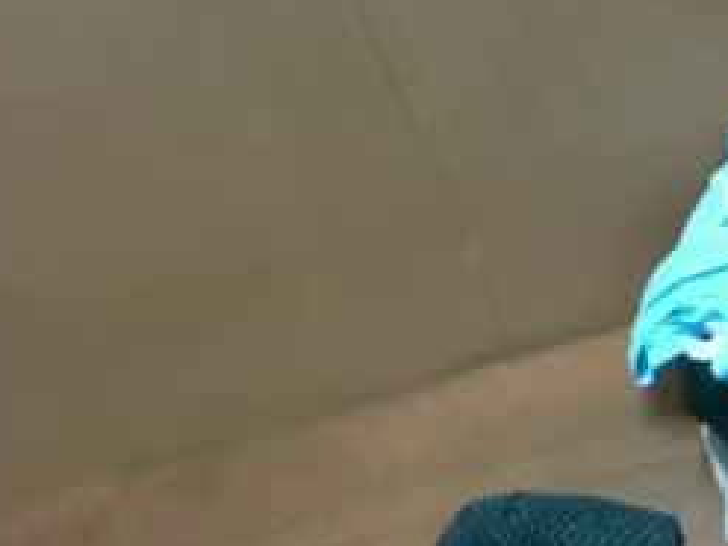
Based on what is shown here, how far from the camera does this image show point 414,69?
725 millimetres

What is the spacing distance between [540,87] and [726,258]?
19.5 cm

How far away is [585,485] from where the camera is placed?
772 millimetres

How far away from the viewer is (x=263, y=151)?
0.773m

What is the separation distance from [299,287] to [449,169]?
17.7 centimetres

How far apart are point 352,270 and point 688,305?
297mm

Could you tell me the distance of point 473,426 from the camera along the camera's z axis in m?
0.873

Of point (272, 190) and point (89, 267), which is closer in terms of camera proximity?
point (272, 190)

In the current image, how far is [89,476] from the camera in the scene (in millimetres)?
1040

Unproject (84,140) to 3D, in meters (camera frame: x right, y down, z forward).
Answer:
(-0.206, -0.100, 0.766)

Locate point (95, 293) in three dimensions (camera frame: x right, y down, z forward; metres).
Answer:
(-0.225, 0.018, 0.869)

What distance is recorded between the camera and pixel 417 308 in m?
0.882

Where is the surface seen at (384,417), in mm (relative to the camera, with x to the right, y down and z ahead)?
(23, 139, 932)

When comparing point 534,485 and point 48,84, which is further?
point 534,485

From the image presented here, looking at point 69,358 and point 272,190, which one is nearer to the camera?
point 272,190

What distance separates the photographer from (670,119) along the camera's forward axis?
0.752 meters

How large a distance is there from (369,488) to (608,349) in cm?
25.3

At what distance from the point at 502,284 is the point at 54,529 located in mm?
516

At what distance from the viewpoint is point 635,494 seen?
2.448 feet

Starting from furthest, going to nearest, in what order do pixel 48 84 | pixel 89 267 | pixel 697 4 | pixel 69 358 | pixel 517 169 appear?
pixel 69 358
pixel 89 267
pixel 517 169
pixel 48 84
pixel 697 4

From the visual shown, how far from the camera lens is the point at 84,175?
30.98 inches

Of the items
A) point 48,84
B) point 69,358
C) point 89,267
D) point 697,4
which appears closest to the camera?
point 697,4

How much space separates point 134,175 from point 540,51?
331 millimetres
